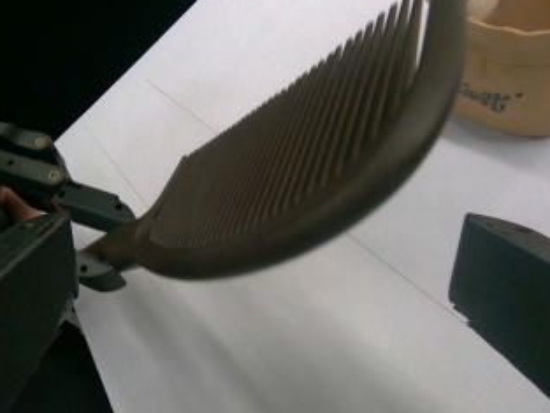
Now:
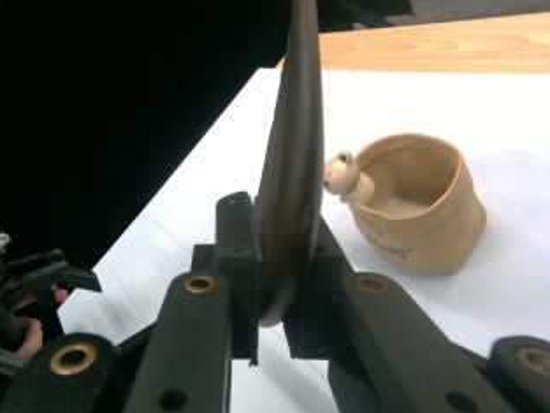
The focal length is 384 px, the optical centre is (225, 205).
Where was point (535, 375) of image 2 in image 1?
on the gripper
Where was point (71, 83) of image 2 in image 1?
out of view
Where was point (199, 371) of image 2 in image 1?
on the gripper
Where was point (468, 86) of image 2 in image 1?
out of view
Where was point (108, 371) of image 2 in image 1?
on the gripper
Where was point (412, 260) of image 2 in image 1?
[510, 113]
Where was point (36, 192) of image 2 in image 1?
out of view
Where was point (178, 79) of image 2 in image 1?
out of view
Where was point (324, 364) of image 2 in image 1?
[366, 235]
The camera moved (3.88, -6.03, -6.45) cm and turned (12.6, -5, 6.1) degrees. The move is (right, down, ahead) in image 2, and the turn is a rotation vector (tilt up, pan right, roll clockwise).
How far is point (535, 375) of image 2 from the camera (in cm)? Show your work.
Match in image 1: it moves with the camera, so can't triangulate
Depth by eye ~ 5.0 cm
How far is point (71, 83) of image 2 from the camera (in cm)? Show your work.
Match in image 1: out of view, so can't triangulate
Depth by eye ~ 101.5 cm
